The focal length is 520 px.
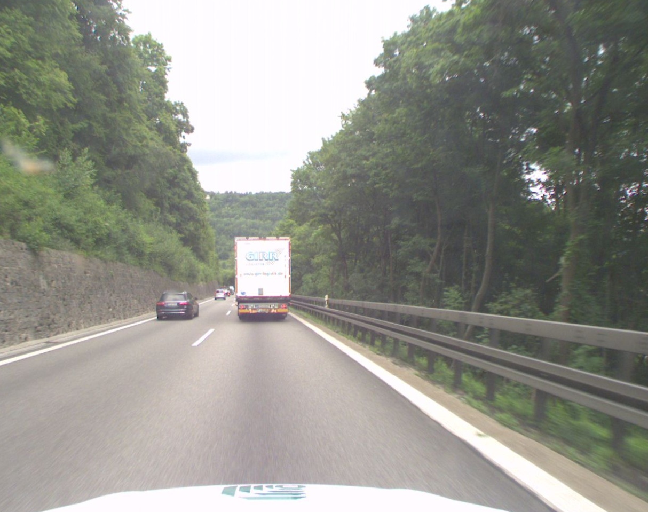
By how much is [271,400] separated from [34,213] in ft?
47.4

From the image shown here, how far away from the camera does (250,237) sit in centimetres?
2307

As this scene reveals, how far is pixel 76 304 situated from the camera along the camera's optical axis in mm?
18842

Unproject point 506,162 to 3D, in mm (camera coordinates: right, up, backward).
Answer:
(6113, 3116, -19049)

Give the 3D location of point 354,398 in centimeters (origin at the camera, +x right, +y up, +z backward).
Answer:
(38, -193, -708)

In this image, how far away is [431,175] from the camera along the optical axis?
967 inches

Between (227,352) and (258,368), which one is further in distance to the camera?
(227,352)

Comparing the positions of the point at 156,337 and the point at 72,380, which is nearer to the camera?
the point at 72,380

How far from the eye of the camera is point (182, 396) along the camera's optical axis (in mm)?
7033

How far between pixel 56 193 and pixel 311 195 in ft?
79.1

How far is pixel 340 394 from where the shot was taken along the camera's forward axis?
7.35 m

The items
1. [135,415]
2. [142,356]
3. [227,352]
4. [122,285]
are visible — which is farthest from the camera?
[122,285]

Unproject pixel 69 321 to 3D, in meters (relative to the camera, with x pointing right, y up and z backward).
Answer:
(-9.25, -2.31, -17.59)

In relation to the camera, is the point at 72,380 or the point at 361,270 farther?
the point at 361,270

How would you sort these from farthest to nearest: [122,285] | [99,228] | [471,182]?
[122,285]
[99,228]
[471,182]

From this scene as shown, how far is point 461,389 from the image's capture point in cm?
870

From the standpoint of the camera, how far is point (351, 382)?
27.5ft

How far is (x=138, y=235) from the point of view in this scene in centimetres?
3198

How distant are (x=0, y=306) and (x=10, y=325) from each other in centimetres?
61

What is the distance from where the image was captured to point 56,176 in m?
23.6

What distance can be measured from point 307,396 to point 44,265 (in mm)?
13535

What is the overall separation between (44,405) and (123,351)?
19.9ft

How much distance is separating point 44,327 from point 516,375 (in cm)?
1427
